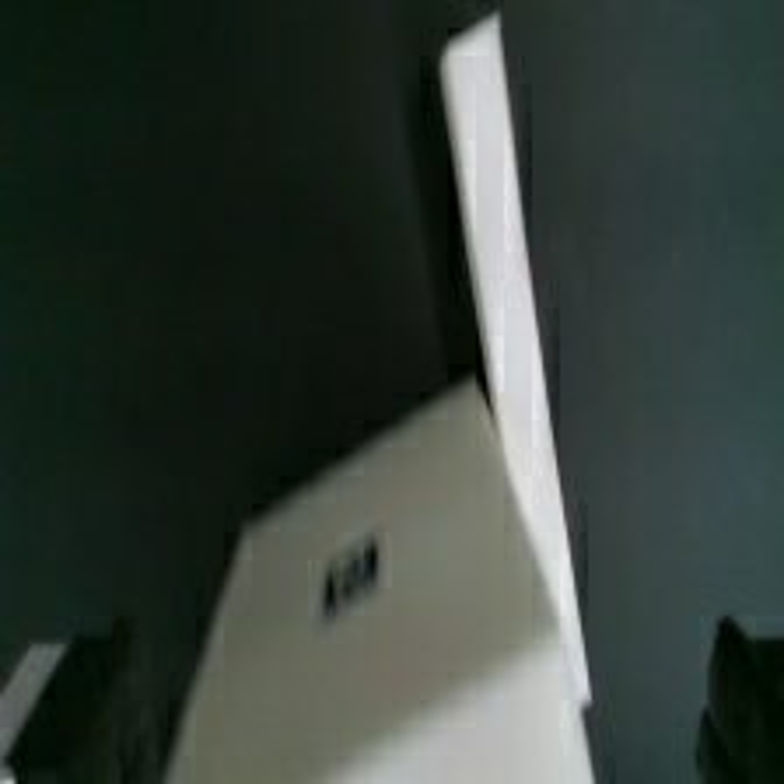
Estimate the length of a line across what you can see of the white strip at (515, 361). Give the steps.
True span ≈ 2.2 cm
Opposite edges: (487, 366), (539, 358)
Apparent span = sqrt((539 - 487)^2 + (366 - 358)^2) = 53 px
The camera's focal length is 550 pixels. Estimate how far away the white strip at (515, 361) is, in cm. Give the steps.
Distance from the camera = focal length * true span / apparent span = 550 * 2.2 / 53 = 22.8 cm
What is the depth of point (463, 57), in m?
0.215
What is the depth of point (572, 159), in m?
0.252
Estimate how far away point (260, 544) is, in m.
0.251
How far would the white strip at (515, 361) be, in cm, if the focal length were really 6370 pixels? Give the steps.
Distance from the camera = focal length * true span / apparent span = 6370 * 2.2 / 53 = 264.4 cm
